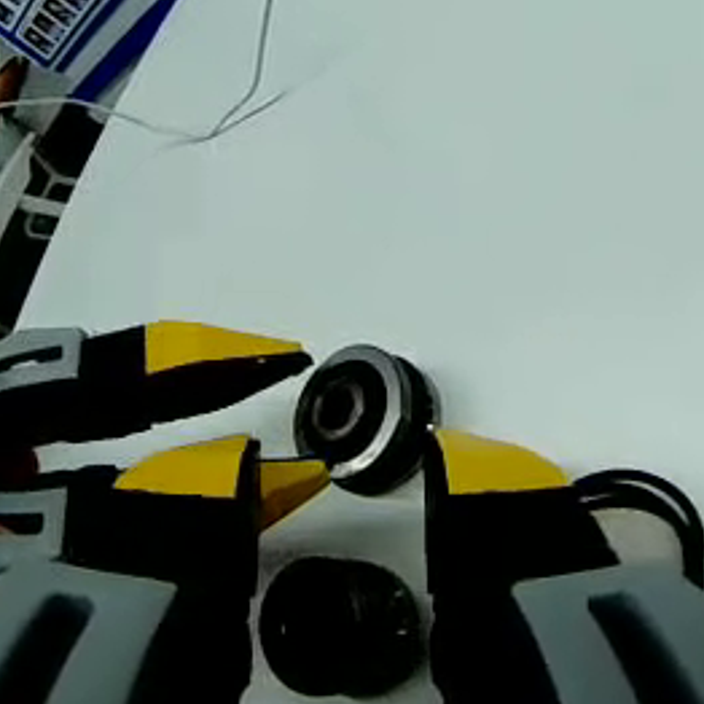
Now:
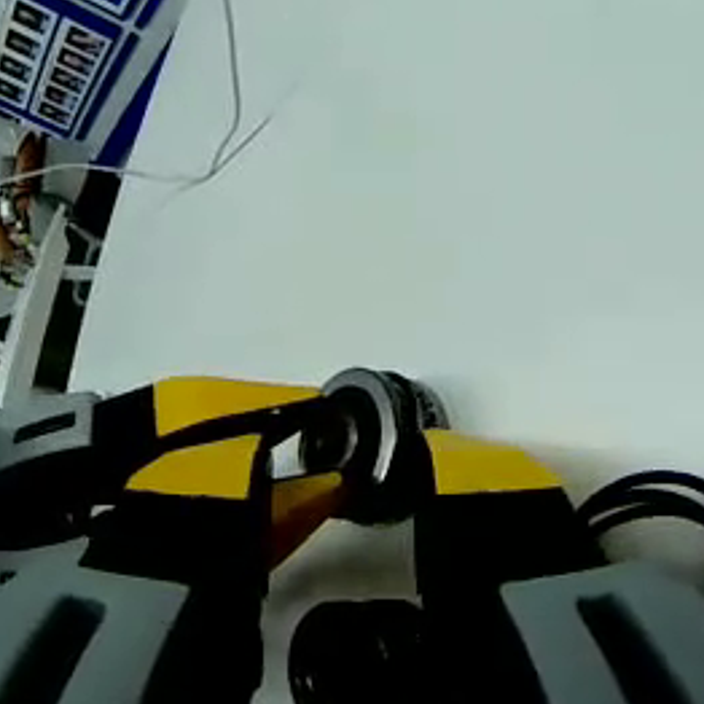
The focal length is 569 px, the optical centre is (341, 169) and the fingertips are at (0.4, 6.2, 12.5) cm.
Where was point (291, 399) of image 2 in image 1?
[276, 350]
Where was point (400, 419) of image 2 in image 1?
[407, 398]
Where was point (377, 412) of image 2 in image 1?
[384, 386]
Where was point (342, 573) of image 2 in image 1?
[320, 532]
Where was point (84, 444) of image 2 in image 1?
[70, 377]
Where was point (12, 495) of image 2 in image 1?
out of view
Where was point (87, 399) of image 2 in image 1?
[74, 334]
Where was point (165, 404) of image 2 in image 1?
[155, 345]
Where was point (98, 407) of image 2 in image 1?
[85, 342]
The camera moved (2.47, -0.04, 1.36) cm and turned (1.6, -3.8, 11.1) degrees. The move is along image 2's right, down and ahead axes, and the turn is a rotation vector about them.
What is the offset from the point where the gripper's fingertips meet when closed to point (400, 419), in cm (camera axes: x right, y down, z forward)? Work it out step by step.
Match in image 1: (407, 398)
Lens distortion: large, but it has little effect on this depth
With the camera's turn undone = (407, 398) rotated by (-1.6, 3.8, -11.1) degrees = (492, 398)
Disparity in x = 492 − 400 = 92 px
Pixels from centre = 492 − 341 = 151 px
Depth = (focal length × move right − pixels from centre × move ahead) ÷ disparity = (569 × 2.47 − 151 × 1.36) ÷ 92 = (1405.43 − 205.36) ÷ 92 = 1200.07 ÷ 92 = 13.0 cm
Right of the camera ≈ 1.5 cm
Down from the camera ≈ 6.2 cm
From the fingertips = (right, down, depth) − fingertips = (1.5, 6.2, 13.0) − (0.4, 6.2, 12.5) = (1.1, 0.0, 0.5) cm
Between the fingers? yes
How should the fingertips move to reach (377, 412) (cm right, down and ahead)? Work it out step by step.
Match in image 1: (384, 386)
Lens distortion: large, but it has little effect on this depth
With the camera's turn undone = (384, 386) rotated by (-1.6, 3.8, -11.1) degrees = (466, 390)
Disparity in x = 466 − 377 = 89 px
Pixels from centre = 466 − 341 = 125 px
Depth = (focal length × move right − pixels from centre × move ahead) ÷ disparity = (569 × 2.47 − 125 × 1.36) ÷ 89 = (1405.43 − 170) ÷ 89 = 1235.43 ÷ 89 = 13.9 cm
Right of the camera ≈ 1.0 cm
Down from the camera ≈ 6.4 cm
From the fingertips = (right, down, depth) − fingertips = (1.0, 6.4, 13.9) − (0.4, 6.2, 12.5) = (0.6, 0.2, 1.4) cm
Between the fingers? maybe
